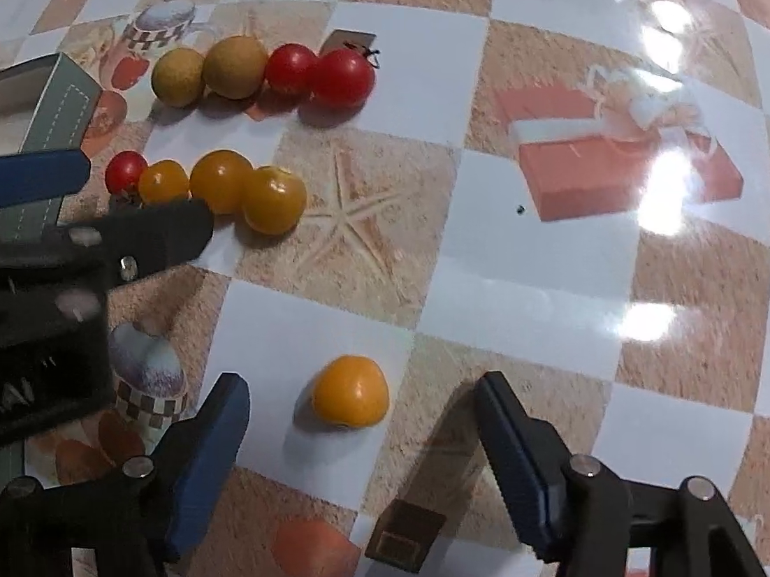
Turned upside down by a half turn, would the image show the tan round fruit @ (236, 61) in its right half?
Answer: Yes
If an object at the centre and the tan round fruit @ (236, 61) were listed from left to right, would the tan round fruit @ (236, 61) be listed before or after the centre object?
Answer: Before
